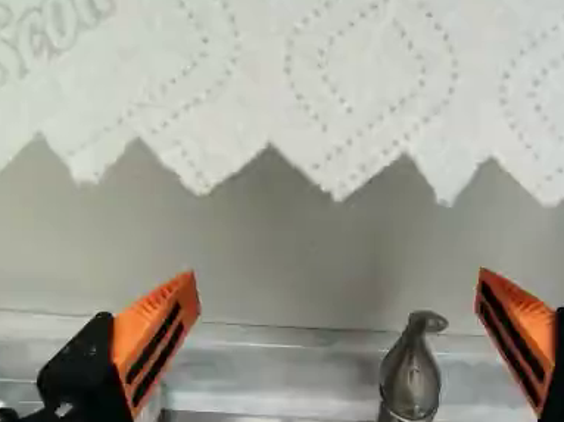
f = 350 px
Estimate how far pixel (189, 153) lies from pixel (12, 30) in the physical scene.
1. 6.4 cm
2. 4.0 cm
2
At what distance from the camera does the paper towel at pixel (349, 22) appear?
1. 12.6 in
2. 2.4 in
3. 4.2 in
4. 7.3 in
2
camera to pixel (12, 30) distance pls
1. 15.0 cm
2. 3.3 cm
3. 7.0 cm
3
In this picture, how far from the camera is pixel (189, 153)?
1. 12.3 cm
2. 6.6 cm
2
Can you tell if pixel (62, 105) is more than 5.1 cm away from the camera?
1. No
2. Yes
2
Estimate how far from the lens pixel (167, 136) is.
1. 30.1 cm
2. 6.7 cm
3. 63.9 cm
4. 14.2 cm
2
